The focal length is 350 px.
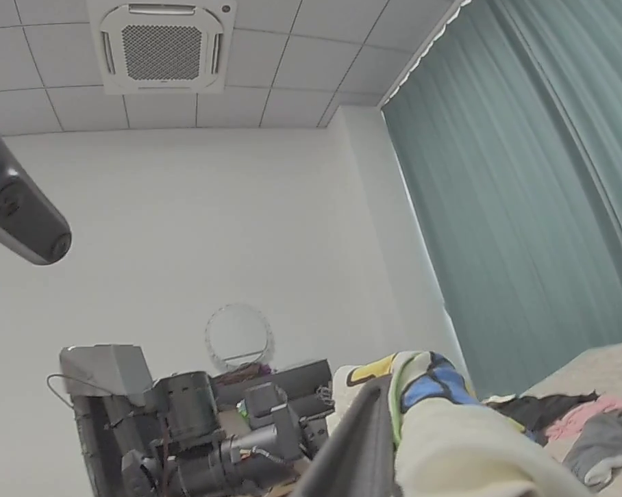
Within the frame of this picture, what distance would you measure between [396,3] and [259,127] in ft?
5.74

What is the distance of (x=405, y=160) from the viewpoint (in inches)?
122.03

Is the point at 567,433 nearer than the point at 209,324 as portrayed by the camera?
Yes

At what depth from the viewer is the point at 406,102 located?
9.664 ft

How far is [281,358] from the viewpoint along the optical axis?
2.79m

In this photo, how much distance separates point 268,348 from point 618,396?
2340 mm

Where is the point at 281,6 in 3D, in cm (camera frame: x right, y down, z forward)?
(-26.0, -154.3, 200.7)

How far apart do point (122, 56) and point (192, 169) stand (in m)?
1.12

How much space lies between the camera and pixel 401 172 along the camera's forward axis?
3.17m

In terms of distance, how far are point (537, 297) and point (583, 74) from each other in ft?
4.65

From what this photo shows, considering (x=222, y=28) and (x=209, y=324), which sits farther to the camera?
(x=209, y=324)

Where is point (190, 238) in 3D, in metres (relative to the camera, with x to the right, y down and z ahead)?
(-0.970, -0.063, 2.862)

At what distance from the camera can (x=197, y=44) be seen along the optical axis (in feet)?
7.14

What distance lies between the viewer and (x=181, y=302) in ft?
8.88

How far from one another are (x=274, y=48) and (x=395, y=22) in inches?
36.96

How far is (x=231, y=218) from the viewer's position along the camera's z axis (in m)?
3.00

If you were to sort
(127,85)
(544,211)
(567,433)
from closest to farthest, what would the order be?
(567,433)
(544,211)
(127,85)

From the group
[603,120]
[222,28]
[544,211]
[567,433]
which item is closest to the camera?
[567,433]

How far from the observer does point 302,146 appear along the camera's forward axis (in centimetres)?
341.6

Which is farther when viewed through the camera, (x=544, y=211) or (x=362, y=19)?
(x=362, y=19)

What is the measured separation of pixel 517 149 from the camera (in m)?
1.93

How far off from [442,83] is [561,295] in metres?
1.81

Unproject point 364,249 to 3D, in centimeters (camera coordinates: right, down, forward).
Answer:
(45.8, 1.4, 308.5)
